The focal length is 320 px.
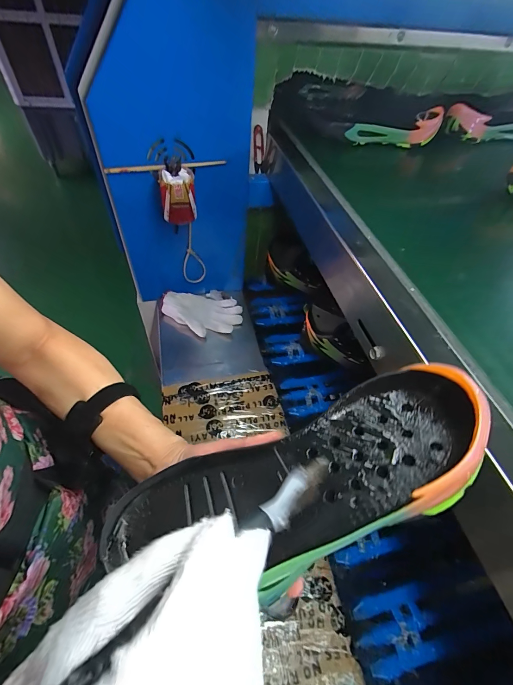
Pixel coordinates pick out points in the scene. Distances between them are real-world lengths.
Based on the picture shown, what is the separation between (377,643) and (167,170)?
862mm

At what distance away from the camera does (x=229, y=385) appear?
704 millimetres

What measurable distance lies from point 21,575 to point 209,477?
18.7cm

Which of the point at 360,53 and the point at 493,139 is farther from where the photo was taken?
the point at 493,139

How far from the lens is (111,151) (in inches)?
33.36

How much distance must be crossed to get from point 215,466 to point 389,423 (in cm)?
14.5

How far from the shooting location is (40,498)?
0.316m

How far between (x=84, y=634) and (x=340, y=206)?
0.524m

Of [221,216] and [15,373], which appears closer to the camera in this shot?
[15,373]

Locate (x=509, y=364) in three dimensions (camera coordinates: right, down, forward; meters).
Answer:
(0.247, 0.022, 0.312)

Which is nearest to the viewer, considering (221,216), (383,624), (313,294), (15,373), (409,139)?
(15,373)

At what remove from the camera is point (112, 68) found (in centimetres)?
70.4

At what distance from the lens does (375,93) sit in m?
0.752

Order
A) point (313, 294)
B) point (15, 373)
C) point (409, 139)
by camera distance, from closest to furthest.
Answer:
point (15, 373) → point (409, 139) → point (313, 294)

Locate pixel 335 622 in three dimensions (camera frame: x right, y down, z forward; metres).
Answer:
(0.116, 0.410, 0.467)

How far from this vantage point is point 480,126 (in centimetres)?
67.4

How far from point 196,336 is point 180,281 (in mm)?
152

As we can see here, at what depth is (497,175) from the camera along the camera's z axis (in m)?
0.732

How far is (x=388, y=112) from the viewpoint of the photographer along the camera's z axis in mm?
793

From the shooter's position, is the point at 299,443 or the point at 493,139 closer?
the point at 299,443

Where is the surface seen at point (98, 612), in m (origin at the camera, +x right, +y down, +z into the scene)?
(-0.076, 0.129, 0.152)

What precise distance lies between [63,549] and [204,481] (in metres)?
0.177

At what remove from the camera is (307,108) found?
683 millimetres
